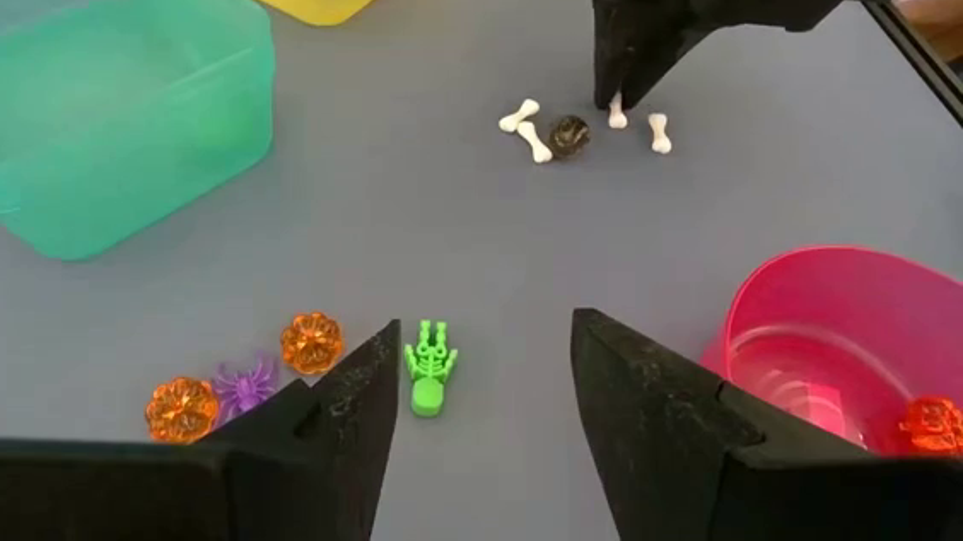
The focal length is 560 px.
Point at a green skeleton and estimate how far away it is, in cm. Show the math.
Position in the image: (429, 362)
Edges: (408, 367), (453, 367)
Size in pixels = 453 − 408 = 45 px
Physical size ≈ 1.6 cm
Distance = focal length × physical size / size in pixels = 560 × 1.6 / 45 = 19.9 cm
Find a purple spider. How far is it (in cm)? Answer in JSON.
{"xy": [243, 388], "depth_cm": 19.8}
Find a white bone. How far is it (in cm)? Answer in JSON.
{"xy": [509, 123], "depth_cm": 28.1}
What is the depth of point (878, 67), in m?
0.339
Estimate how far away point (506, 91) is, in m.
0.300
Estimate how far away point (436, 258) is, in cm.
23.9
